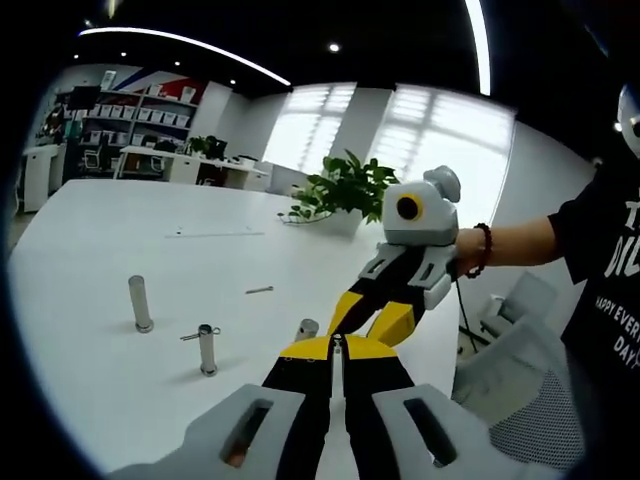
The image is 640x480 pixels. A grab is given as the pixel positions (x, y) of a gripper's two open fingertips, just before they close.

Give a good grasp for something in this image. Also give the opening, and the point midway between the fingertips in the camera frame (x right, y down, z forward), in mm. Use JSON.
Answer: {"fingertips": [[196, 373], [213, 331]], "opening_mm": 55, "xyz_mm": [-116, 98, 149]}

